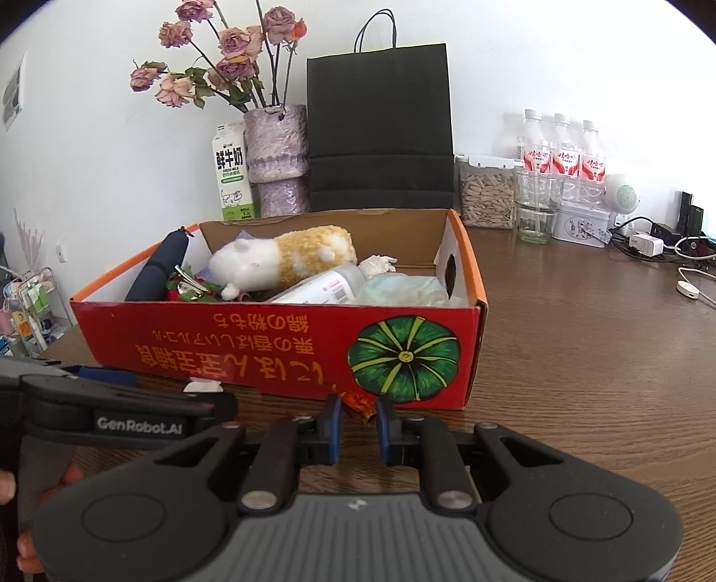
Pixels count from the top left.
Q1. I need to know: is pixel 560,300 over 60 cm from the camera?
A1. Nope

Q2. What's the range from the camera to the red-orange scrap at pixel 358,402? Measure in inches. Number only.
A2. 7.7

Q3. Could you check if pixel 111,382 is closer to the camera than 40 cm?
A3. Yep

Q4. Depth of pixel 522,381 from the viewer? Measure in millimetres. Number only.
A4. 208

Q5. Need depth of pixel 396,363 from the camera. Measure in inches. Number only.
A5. 6.9

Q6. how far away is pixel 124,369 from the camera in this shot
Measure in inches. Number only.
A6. 9.5

